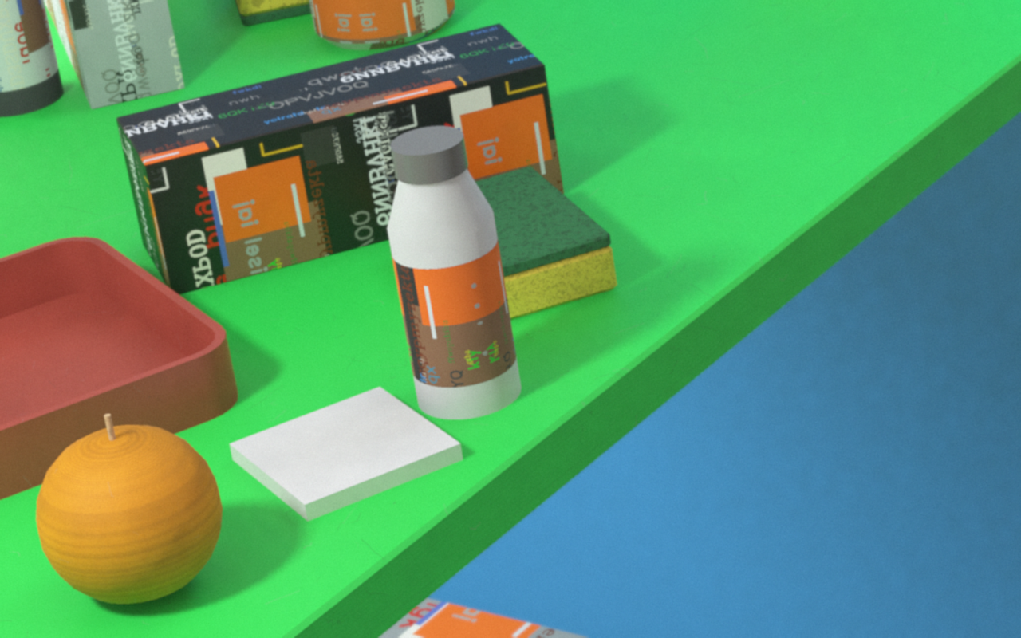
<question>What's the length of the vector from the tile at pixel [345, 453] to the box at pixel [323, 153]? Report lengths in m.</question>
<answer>roughly 0.23 m</answer>
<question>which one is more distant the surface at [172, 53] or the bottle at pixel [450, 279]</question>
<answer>The surface at [172, 53] is more distant.</answer>
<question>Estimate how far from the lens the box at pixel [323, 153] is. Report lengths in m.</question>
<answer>Approximately 1.42 m.</answer>
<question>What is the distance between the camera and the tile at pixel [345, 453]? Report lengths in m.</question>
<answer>That's 1.24 m.</answer>
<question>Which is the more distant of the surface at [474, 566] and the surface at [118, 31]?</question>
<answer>That would be the surface at [474, 566].</answer>
